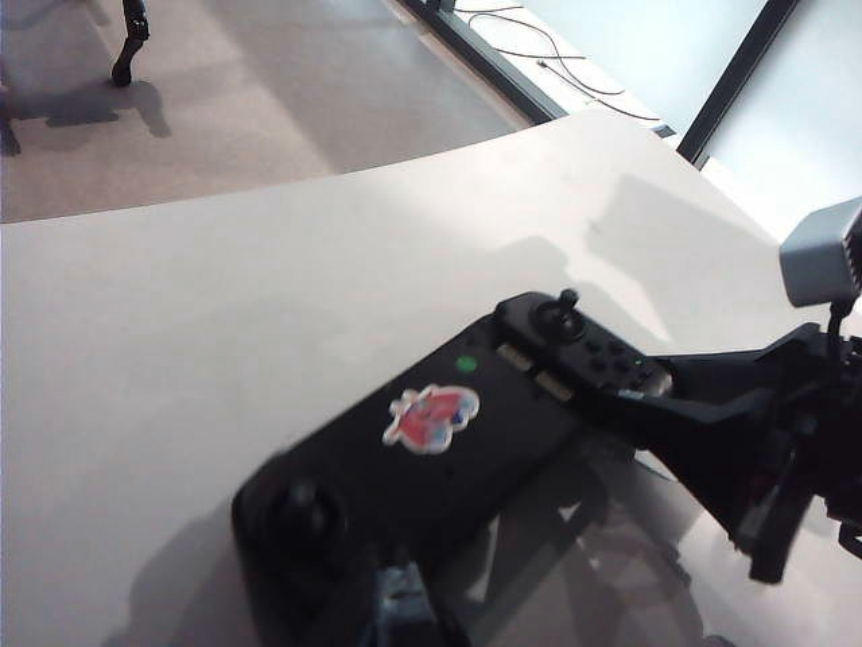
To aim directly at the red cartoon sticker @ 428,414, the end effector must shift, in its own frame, down.
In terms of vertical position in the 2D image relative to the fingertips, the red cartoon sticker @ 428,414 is further up.
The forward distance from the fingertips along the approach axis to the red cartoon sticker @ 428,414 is 16.6 centimetres.
